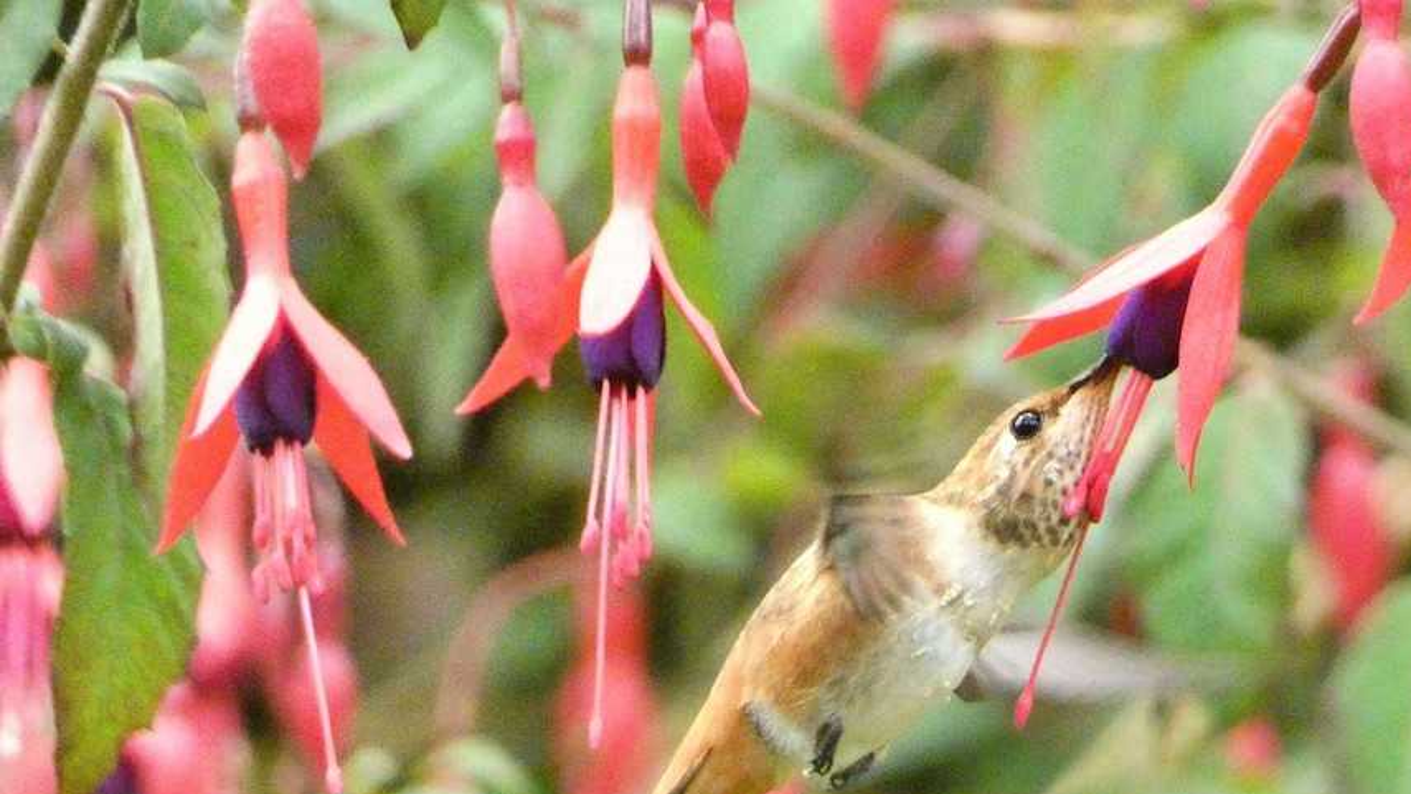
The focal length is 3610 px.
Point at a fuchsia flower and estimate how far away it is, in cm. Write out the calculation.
Pixel: (1177, 304)
Edges: (1017, 720), (1344, 12)
Apparent size = √((1344 − 1017)² + (720 − 12)²) = 780 px
True size ≈ 7.0 cm
Distance from the camera = focal length × true size ÷ apparent size = 3610 × 7.0 ÷ 780 = 32.4 cm
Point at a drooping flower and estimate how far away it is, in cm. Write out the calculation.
Pixel: (284, 410)
Edges: (248, 118), (330, 789)
Apparent size = √((330 − 248)² + (789 − 118)²) = 676 px
True size ≈ 6.1 cm
Distance from the camera = focal length × true size ÷ apparent size = 3610 × 6.1 ÷ 676 = 32.6 cm
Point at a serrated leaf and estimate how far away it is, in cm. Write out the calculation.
Pixel: (109, 575)
Edges: (73, 334), (109, 770)
Apparent size = √((109 − 73)² + (770 − 334)²) = 437 px
True size ≈ 4.3 cm
Distance from the camera = focal length × true size ÷ apparent size = 3610 × 4.3 ÷ 437 = 35.5 cm
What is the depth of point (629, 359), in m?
0.323
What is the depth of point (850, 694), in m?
0.407
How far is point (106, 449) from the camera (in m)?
0.354
